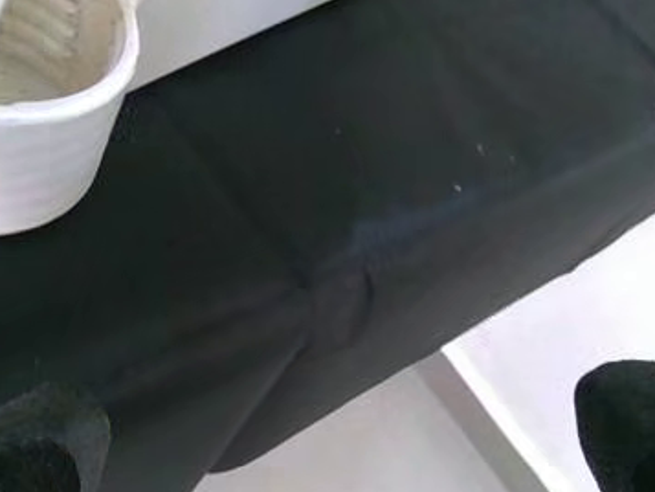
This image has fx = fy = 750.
Prompt: What's the camera's distance to the spot at pixel (206, 272)?
[1] 11.4 in
[2] 20.4 in
Response: 1

Prompt: What distance separates the spot at pixel (156, 162) from the camera?
[1] 12.1 in
[2] 6.6 in
Response: 1

Prompt: Straight-line distance, the spot at pixel (388, 259) to the spot at pixel (156, 162)?
[1] 4.3 in
[2] 8.6 in
Response: 1

